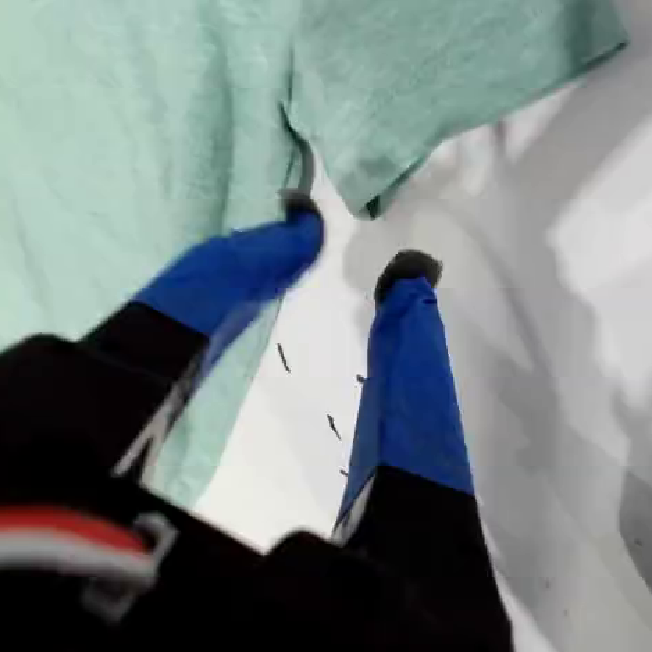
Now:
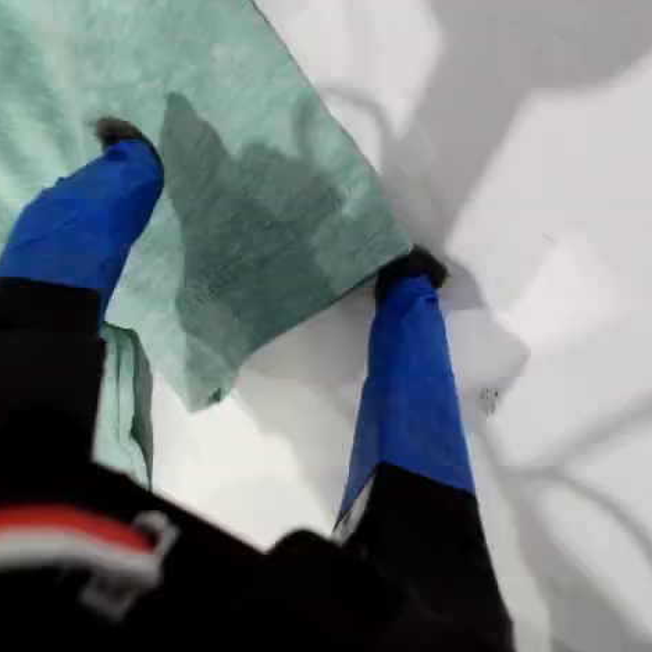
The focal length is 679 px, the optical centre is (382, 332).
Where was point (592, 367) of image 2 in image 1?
out of view
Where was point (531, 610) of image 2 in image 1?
[633, 452]
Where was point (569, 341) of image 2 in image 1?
out of view
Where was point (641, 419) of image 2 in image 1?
out of view
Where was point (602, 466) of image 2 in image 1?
out of view
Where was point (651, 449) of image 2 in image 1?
out of view
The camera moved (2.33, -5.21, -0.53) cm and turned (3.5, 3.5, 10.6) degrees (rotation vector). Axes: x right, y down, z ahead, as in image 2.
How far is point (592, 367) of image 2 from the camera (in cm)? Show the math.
In image 1: out of view, so can't triangulate
Depth ≈ 18.5 cm
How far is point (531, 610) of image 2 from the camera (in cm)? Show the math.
In image 1: (633, 452)
Lens distortion: small
With the camera's turn undone = (633, 452) rotated by (-3.5, -3.5, -10.6) degrees = (611, 448)
Disparity in y = 448 − 610 = -162 px
Pixels from centre = 448 − 332 = 116 px
Depth = (focal length × move down − pixels from centre × move ahead) ÷ disparity = (679 × (-5.21) − 116 × (-0.53)) ÷ (-162) = (-3537.59 − (-61.48)) ÷ (-162) = -3476.11 ÷ (-162) = 21.5 cm
